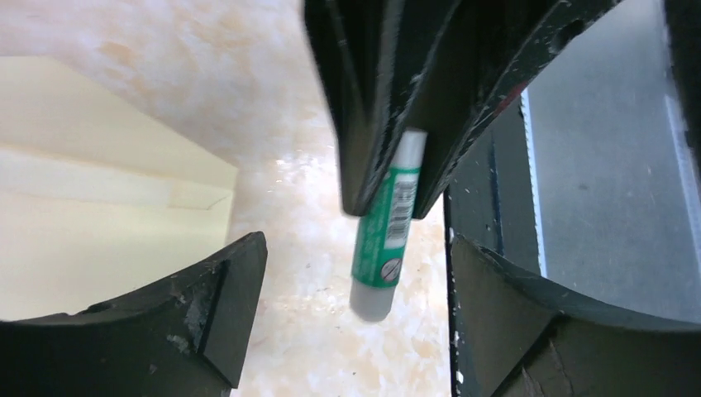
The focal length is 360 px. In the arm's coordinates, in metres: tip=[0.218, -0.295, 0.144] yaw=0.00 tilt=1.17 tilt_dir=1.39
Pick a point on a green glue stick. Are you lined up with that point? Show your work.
Green glue stick: pixel (383, 225)
Going straight down, the gripper lands at: (356, 244)
Offset right in the picture ≈ -0.001 m
Offset up in the picture ≈ 0.004 m
Picture right, in the arm's axes = (cos(yaw), sin(yaw)) = (cos(0.00), sin(0.00)) = (1.000, 0.000)
Picture up, in the arm's axes = (-sin(yaw), cos(yaw)) = (0.000, 1.000)
Move = offset right * picture right + offset up * picture up = -0.001 * (1.000, 0.000) + 0.004 * (0.000, 1.000) = (-0.001, 0.004) m
Target = tip + move = (0.218, -0.295) + (-0.001, 0.004) = (0.217, -0.291) m
Length of the move = sqrt((-0.001)^2 + 0.004^2) = 0.004 m
Lined up (within 0.02 m)? 0.004 < 0.02, so yes
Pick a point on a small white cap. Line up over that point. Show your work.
Small white cap: pixel (371, 299)
Going straight down, the gripper lands at: (356, 244)
Offset right in the picture ≈ 0.003 m
Offset up in the picture ≈ -0.022 m
Picture right, in the arm's axes = (cos(yaw), sin(yaw)) = (cos(0.00), sin(0.00)) = (1.000, 0.000)
Picture up, in the arm's axes = (-sin(yaw), cos(yaw)) = (0.000, 1.000)
Move = offset right * picture right + offset up * picture up = 0.003 * (1.000, 0.000) + (-0.022) * (0.000, 1.000) = (0.003, -0.022) m
Target = tip + move = (0.218, -0.295) + (0.003, -0.022) = (0.221, -0.317) m
Length of the move = sqrt(0.003^2 + (-0.022)^2) = 0.022 m
Lined up before moving (within 0.02 m)? 0.022 >= 0.02, so no
